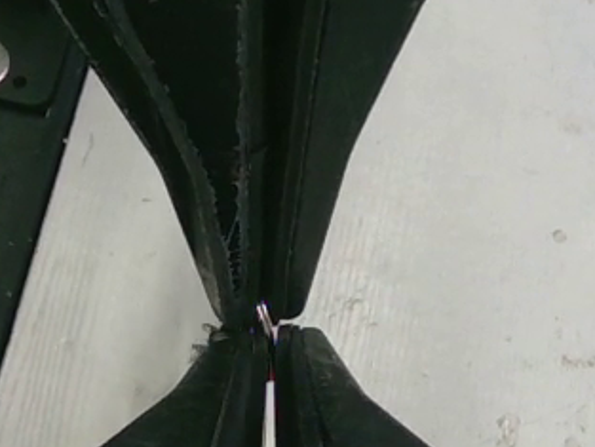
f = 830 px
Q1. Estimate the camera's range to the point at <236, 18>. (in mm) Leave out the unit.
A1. 89

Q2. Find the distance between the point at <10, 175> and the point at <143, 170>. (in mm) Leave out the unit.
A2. 60

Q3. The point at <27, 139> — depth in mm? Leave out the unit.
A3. 377

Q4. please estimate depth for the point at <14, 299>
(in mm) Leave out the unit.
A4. 357

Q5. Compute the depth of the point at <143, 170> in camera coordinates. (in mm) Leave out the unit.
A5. 382

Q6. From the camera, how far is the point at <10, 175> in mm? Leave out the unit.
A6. 371

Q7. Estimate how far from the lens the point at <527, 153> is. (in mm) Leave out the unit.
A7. 414

